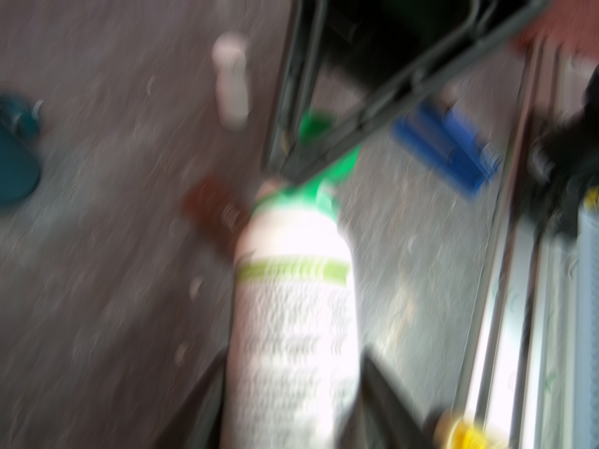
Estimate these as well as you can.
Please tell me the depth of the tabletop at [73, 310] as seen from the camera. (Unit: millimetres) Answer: about 197 millimeters
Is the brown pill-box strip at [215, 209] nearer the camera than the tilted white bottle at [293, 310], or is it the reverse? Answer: the tilted white bottle
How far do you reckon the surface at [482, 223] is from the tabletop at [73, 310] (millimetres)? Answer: about 406 millimeters
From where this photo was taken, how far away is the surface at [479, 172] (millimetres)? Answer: about 290 millimeters
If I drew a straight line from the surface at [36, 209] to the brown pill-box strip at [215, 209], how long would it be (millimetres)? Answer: about 163 millimeters
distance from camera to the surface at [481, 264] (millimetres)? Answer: about 273 millimeters
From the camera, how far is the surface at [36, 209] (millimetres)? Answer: about 223 millimeters
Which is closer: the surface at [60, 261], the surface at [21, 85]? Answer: the surface at [60, 261]
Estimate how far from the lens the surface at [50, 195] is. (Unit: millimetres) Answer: about 230 millimeters
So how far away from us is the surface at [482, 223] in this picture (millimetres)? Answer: about 294 millimeters
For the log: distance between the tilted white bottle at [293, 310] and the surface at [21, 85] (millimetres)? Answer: about 401 millimeters
